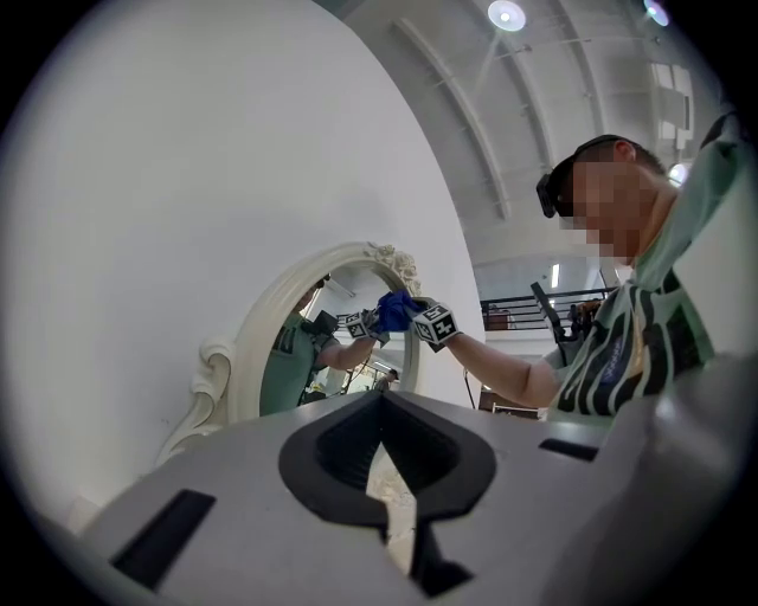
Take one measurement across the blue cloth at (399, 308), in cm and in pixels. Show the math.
True size: about 12.1 cm
Endpoints: (399, 291), (399, 331)
Size in the image = 331 - 291 = 40 px
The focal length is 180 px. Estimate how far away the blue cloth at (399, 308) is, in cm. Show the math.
Distance = focal length * true size / size in the image = 180 * 12.1 / 40 = 54.5 cm
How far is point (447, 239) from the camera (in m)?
1.048
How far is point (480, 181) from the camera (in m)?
3.622
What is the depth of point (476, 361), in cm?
41.9
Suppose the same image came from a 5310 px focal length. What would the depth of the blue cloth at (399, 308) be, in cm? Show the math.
Distance = focal length * true size / size in the image = 5310 * 12.1 / 40 = 1606.3 cm
